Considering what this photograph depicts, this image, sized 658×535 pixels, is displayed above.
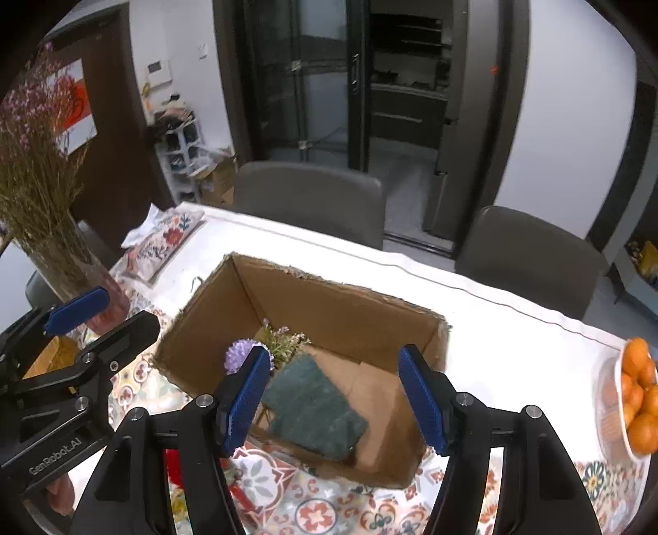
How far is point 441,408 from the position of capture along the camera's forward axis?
2.87 inches

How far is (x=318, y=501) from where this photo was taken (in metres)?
0.213

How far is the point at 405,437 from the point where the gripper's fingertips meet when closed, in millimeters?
129

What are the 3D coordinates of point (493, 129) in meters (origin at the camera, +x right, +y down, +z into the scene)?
(0.751, -0.721, 0.842)

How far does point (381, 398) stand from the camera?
28.8 centimetres

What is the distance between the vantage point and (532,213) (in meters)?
0.918

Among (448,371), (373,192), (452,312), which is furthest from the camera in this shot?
(373,192)

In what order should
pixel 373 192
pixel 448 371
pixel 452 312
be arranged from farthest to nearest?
pixel 373 192
pixel 452 312
pixel 448 371

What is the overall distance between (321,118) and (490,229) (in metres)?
1.181

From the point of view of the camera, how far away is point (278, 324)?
0.331 metres

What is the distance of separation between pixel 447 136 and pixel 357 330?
129.2cm

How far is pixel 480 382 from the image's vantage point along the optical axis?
0.298 metres

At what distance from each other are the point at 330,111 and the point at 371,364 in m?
1.318

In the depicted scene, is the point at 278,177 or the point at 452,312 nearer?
the point at 452,312

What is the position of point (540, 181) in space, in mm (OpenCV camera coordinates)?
(939, -461, 790)

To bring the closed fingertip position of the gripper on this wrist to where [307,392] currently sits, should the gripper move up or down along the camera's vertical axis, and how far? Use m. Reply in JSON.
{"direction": "down", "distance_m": 0.087}

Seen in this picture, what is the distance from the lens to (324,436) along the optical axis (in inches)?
9.11

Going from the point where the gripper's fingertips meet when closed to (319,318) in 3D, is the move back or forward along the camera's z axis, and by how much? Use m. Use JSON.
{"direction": "forward", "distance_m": 0.149}

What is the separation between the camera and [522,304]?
37.3 cm

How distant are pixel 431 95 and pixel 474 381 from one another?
2974mm

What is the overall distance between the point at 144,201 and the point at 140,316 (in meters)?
1.947

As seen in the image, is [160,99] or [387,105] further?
[387,105]

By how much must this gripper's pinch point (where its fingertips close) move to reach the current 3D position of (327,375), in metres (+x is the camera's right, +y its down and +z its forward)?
(-0.007, 0.082, 0.184)

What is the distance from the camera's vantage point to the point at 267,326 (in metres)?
0.327

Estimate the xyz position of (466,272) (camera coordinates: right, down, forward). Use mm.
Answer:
(262, -21, 450)

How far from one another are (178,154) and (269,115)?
2.274 ft

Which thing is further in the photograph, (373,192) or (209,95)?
(209,95)
